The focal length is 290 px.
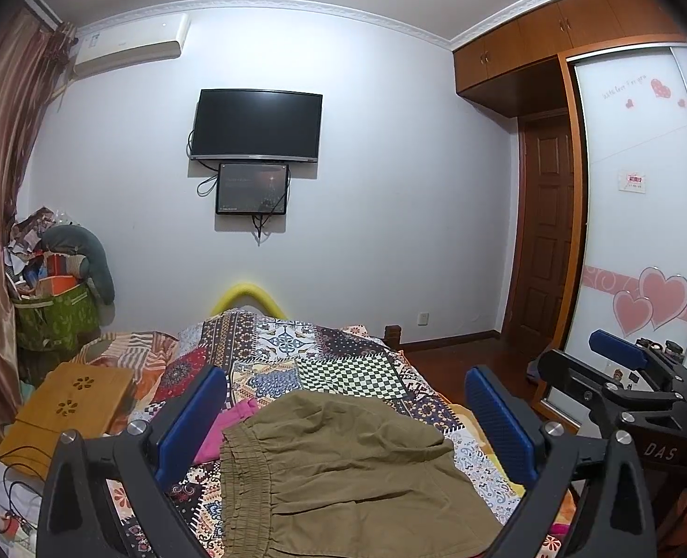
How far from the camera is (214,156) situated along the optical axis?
134.5 centimetres

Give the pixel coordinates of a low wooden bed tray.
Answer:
[68, 409]

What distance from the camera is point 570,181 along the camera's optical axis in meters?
1.491

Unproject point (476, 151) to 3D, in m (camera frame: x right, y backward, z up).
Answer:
(1.025, -1.904, 0.995)

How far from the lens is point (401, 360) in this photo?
0.780 meters

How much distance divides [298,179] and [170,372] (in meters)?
1.253

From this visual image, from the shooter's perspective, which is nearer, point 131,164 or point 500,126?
point 131,164

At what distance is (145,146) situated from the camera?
1.252m

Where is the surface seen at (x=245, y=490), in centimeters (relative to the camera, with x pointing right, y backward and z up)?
(-13.7, -30.3, -29.5)

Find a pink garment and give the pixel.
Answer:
[213, 444]

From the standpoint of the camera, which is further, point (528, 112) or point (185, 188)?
point (528, 112)

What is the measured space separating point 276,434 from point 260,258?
128.9cm

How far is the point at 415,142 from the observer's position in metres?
1.743

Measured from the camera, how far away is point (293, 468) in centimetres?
35.8

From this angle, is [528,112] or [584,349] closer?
[584,349]

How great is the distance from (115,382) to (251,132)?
136.2cm

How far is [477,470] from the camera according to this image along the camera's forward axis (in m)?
0.379

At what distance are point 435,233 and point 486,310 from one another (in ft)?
2.939

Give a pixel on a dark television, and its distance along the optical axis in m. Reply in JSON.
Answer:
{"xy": [256, 125], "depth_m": 1.377}

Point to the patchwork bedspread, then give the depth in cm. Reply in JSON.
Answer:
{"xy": [344, 367], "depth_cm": 76.3}

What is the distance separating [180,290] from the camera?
1486 mm
